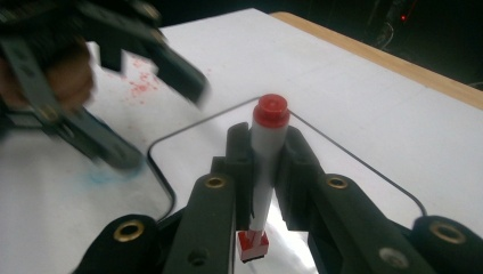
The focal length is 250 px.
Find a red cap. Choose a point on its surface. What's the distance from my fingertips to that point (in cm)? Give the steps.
Where the fingertips would meet: at (260, 151), depth ~ 11.2 cm
Red cap: at (270, 111), depth ~ 7.5 cm
Forward = object depth - fingertip depth = 7.5 - 11.2 = -3.7 cm
Right of the fingertips ~ 0.0 cm
Down from the fingertips ~ -1.4 cm
Distance = sqrt(forward**2 + right**2 + down**2) = sqrt((-3.7)**2 + 0.0**2 + (-1.4)**2) = 4.0 cm
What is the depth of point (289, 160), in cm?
7.7
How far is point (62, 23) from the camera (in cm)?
13.6
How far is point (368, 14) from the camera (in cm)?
152.4
